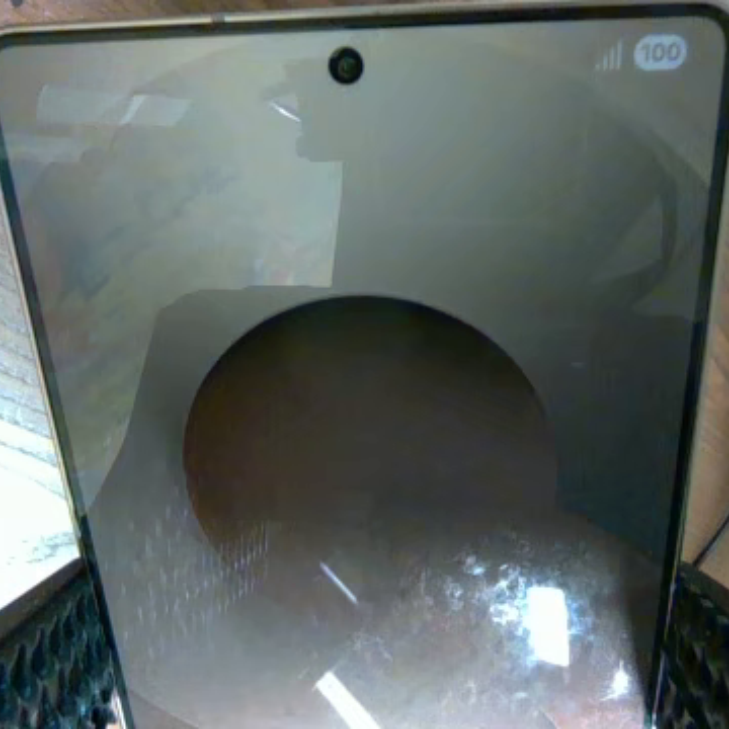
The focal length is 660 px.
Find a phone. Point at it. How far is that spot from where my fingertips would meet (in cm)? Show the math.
Where the fingertips would meet: at (390, 599), depth ≈ 9.5 cm
Phone: at (363, 211), depth ≈ 6.7 cm
Forward = object depth - fingertip depth = 6.7 - 9.5 = -2.8 cm
Right of the fingertips ≈ -0.2 cm
Down from the fingertips ≈ -4.9 cm
Straight-line distance = sqrt(forward^2 + right^2 + down^2) = sqrt((-2.8)^2 + (-0.2)^2 + (-4.9)^2) = 5.6 cm
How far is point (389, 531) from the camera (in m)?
0.081
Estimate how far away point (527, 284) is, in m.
0.069
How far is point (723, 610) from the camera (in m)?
0.079
